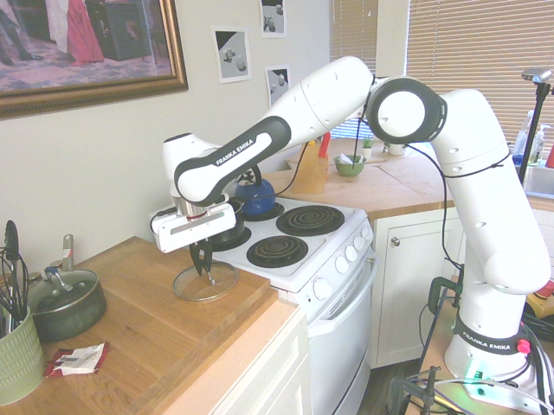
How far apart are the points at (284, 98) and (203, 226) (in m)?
0.374
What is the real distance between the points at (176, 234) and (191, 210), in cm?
7.2
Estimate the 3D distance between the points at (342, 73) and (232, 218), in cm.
44.9
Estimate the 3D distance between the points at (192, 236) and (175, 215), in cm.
6.6
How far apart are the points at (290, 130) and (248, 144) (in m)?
0.080
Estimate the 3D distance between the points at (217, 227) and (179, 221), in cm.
10.1
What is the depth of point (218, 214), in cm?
85.6
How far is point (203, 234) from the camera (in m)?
0.843
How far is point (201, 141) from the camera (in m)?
0.754
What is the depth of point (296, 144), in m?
0.649
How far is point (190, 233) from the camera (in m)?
0.822
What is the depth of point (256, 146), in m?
0.620
